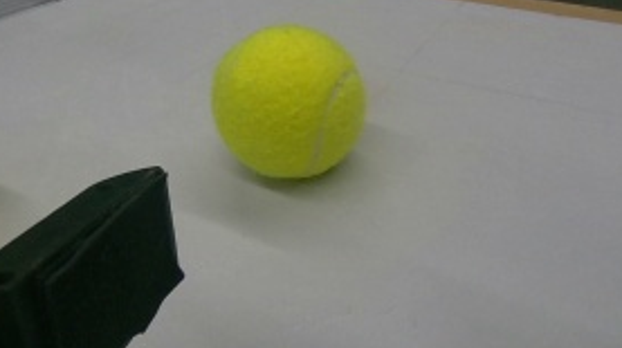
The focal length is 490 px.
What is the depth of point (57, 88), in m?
0.294
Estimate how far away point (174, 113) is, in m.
0.273
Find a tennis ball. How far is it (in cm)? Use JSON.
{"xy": [288, 95], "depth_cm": 18.6}
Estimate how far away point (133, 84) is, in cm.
29.9
